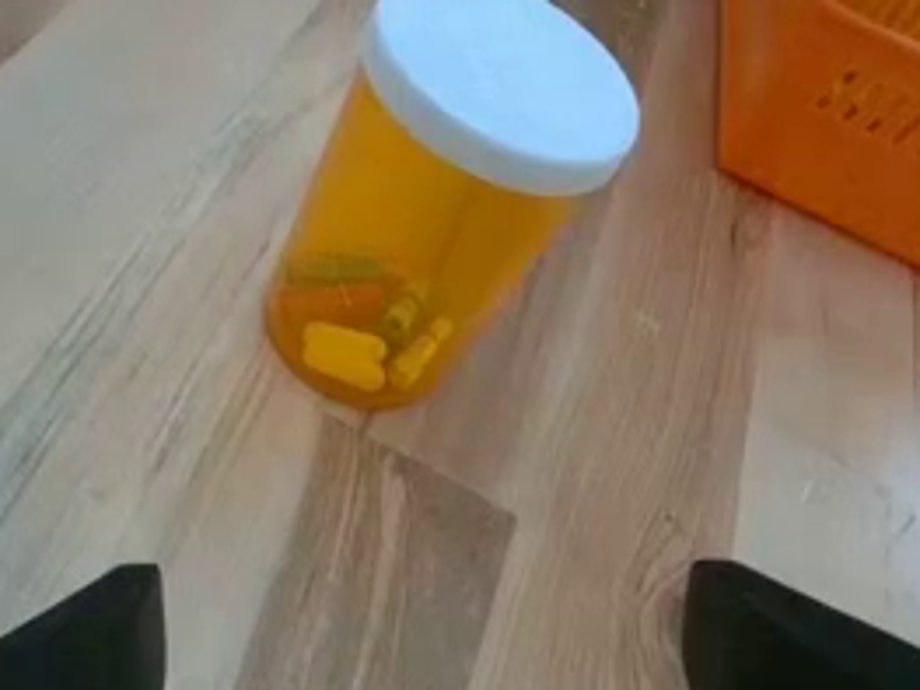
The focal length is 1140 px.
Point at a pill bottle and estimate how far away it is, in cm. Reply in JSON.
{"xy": [484, 131], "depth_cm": 16.0}
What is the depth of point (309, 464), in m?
0.201
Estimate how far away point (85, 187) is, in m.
0.221
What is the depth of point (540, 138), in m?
0.164
